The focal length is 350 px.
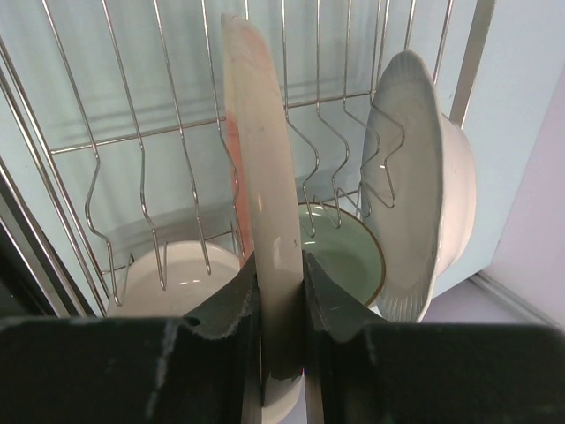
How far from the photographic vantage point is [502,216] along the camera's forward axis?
66.1 centimetres

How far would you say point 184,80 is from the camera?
0.27 m

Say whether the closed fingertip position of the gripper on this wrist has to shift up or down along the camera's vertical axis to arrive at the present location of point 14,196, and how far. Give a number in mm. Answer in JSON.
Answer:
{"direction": "up", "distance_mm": 26}

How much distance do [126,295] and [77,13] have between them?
195 mm

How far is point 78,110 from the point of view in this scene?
24.1 cm

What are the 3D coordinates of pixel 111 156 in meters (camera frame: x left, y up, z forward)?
(0.136, 0.045, 0.266)

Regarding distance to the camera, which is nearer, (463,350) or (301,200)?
(463,350)

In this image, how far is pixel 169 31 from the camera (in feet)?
0.80

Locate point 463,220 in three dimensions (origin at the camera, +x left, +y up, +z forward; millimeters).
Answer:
(-110, -4, 213)

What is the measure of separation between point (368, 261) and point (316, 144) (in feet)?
0.42

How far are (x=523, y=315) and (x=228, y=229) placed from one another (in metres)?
0.68

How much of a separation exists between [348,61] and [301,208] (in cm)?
14.7

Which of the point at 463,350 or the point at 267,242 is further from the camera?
the point at 267,242

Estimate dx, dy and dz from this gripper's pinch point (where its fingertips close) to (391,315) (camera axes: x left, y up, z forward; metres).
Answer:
(-0.083, -0.062, 0.118)

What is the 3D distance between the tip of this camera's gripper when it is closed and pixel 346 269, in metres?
0.19

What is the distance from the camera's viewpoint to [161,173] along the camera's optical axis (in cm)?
29.3

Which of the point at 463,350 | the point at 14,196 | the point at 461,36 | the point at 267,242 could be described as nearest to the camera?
the point at 463,350

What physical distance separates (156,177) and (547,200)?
2.114 feet

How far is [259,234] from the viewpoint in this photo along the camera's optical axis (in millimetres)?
101

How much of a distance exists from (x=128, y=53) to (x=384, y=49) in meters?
0.24

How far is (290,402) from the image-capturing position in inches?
4.51

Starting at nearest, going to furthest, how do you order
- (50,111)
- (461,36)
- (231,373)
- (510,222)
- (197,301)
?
(231,373), (50,111), (197,301), (461,36), (510,222)

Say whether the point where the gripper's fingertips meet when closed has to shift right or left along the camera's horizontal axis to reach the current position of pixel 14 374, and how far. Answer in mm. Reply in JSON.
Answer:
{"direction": "left", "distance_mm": 23}

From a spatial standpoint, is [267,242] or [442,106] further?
[442,106]

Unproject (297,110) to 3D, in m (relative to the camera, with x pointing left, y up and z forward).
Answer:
(-0.011, 0.098, 0.326)

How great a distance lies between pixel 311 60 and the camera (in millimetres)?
307

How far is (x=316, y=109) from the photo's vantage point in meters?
0.33
